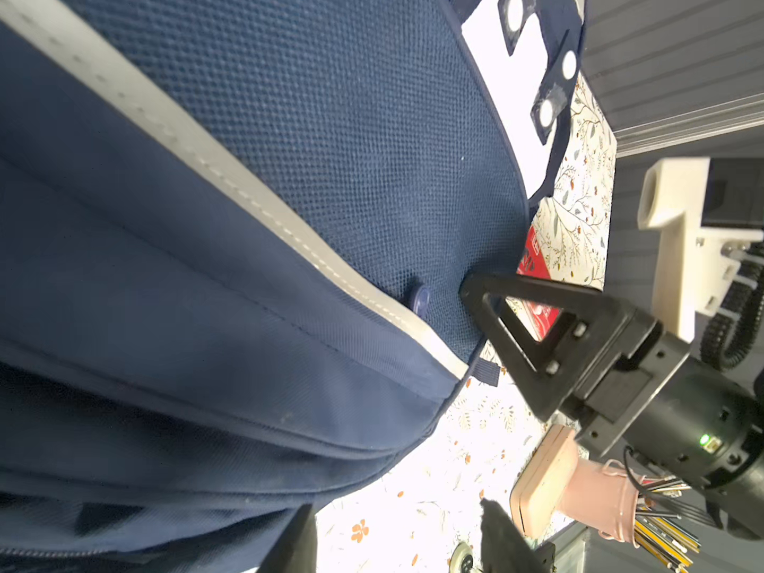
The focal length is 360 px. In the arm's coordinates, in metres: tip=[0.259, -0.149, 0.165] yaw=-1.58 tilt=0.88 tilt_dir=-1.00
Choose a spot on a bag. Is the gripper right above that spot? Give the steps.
Bag: pixel (186, 187)
Going straight down, the gripper lands at: (287, 461)
Error right in the picture ≈ -0.040 m
Error up in the picture ≈ 0.079 m
Picture right, in the arm's axes = (cos(yaw), sin(yaw)) = (cos(-1.58), sin(-1.58)) = (-0.009, -1.000)
Picture up, in the arm's axes = (-sin(yaw), cos(yaw)) = (1.000, -0.009)
Move = error right * picture right + error up * picture up = -0.040 * (-0.009, -1.000) + 0.079 * (1.000, -0.009) = (0.079, 0.039) m
Target = tip + move = (0.259, -0.149) + (0.079, 0.039) = (0.338, -0.110) m
Length of the move = sqrt(0.079^2 + 0.039^2) = 0.088 m
Lined up (within 0.02 m)? 0.088 >= 0.02, so no
